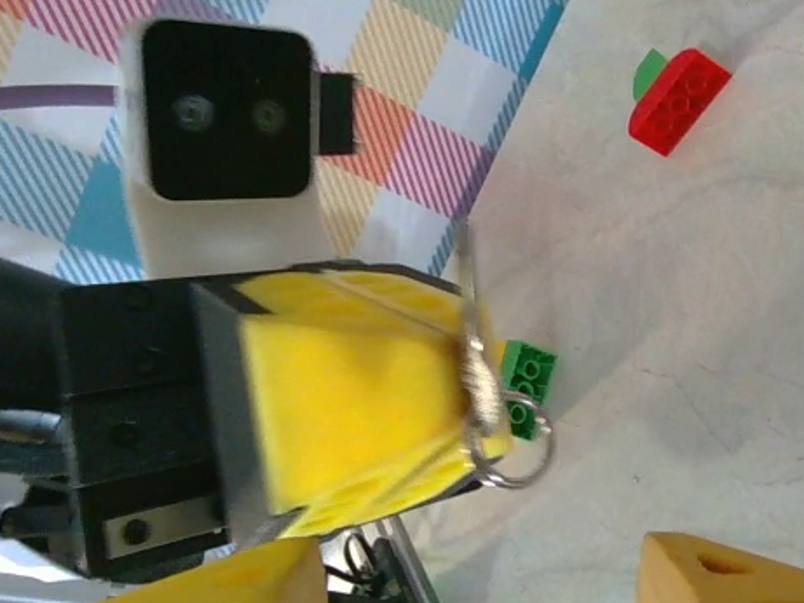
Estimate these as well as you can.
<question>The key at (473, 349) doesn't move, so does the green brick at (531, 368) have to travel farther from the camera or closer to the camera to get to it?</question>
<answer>closer</answer>
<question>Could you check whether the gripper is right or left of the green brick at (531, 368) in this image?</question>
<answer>left</answer>
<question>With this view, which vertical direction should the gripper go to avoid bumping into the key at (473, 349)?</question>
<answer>down</answer>
